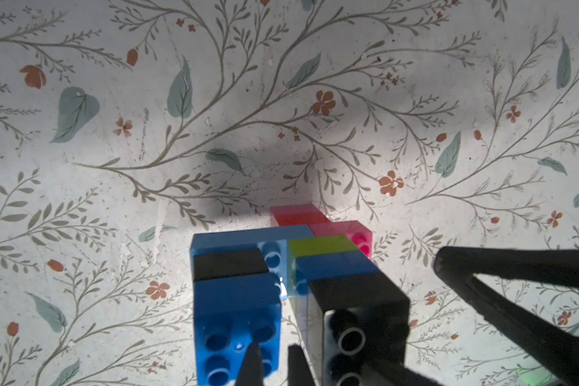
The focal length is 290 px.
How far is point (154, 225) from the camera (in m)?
0.190
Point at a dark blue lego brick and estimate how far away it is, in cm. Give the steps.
Position in the image: (238, 306)
Endpoints: (194, 333), (280, 327)
Size in pixels = sqrt((280 - 194)^2 + (333 - 327)^2) = 86 px
Real size ≈ 3.0 cm
Distance from the camera = focal length * real size / size in pixels = 290 * 3.0 / 86 = 10.1 cm
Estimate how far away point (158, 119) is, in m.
0.177
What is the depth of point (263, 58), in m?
0.182
